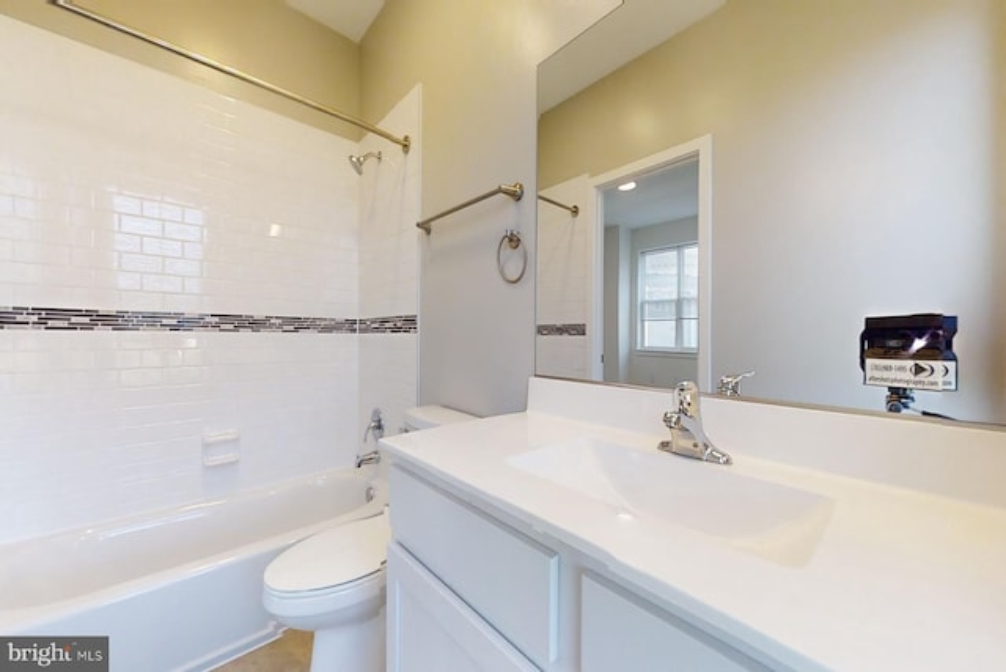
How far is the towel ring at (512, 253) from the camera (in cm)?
140.0
